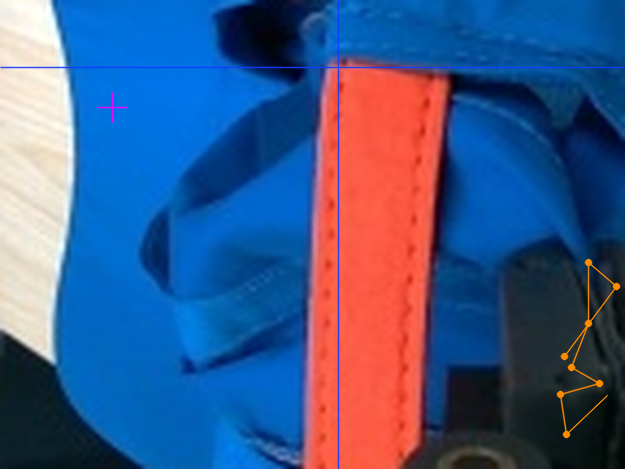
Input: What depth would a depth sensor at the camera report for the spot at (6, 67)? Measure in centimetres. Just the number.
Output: 37.3
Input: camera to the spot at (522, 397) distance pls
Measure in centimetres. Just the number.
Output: 7.7
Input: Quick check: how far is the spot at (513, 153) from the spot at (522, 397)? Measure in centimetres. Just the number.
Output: 4.0
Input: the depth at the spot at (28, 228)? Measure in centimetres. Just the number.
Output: 36.7
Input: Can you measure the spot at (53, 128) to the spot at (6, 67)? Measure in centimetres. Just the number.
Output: 3.6
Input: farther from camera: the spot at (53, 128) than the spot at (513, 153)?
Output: yes
